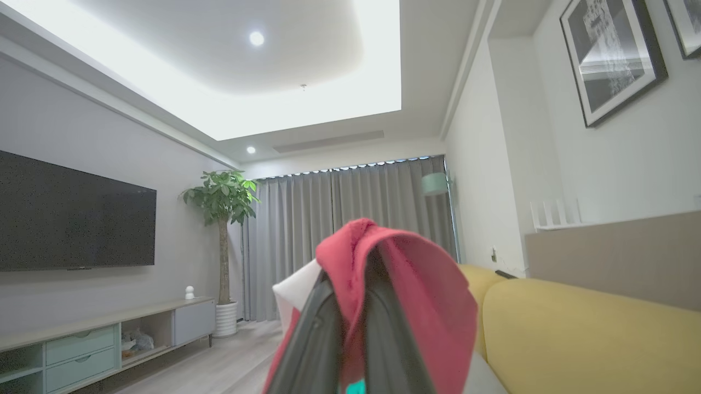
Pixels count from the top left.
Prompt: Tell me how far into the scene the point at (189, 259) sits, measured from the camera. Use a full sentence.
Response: The scene depth at the point at (189, 259) is 2.88 meters.

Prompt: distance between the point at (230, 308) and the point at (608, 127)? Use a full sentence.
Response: The 3D distance between the point at (230, 308) and the point at (608, 127) comes to 3.42 meters.

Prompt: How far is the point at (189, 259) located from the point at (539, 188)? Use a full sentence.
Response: The point at (539, 188) lies at a distance from the point at (189, 259) of about 3.19 meters.

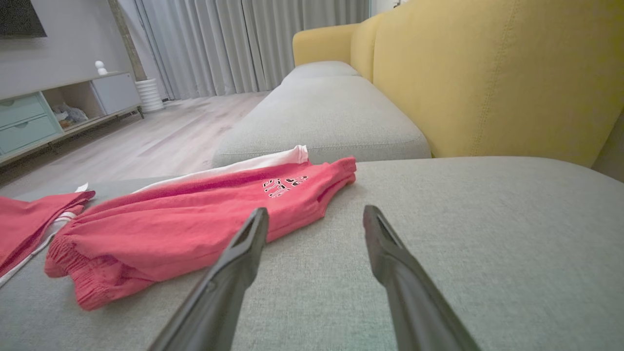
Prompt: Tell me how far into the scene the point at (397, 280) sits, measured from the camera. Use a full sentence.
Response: The scene depth at the point at (397, 280) is 0.07 meters.

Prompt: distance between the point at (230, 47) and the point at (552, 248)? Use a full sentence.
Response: The 3D distance between the point at (230, 47) and the point at (552, 248) comes to 3.80 meters.

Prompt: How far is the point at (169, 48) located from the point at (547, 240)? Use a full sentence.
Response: The point at (547, 240) lies at a distance from the point at (169, 48) of about 4.17 meters.

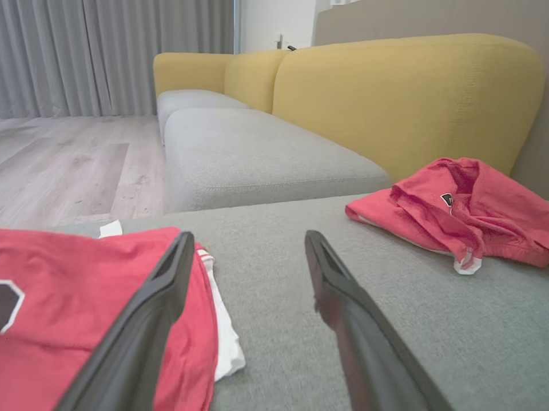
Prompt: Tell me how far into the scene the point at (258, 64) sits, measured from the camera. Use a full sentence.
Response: The scene depth at the point at (258, 64) is 1.78 meters.

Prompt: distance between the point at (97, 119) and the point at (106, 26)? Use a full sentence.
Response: The 3D distance between the point at (97, 119) and the point at (106, 26) comes to 0.95 meters.

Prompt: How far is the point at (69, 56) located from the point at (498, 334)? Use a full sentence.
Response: The point at (498, 334) lies at a distance from the point at (69, 56) of about 3.77 meters.

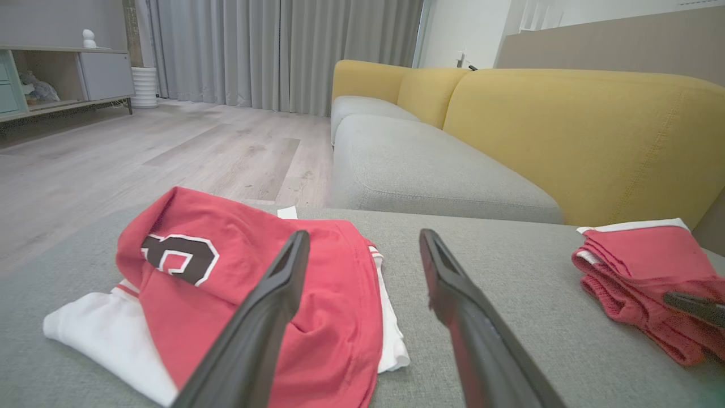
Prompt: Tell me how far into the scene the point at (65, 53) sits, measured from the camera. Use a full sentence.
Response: The scene depth at the point at (65, 53) is 1.65 meters.

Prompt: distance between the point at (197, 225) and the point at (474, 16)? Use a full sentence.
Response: The 3D distance between the point at (197, 225) and the point at (474, 16) comes to 2.41 meters.

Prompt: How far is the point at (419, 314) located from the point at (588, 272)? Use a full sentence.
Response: The point at (588, 272) lies at a distance from the point at (419, 314) of about 0.20 meters.

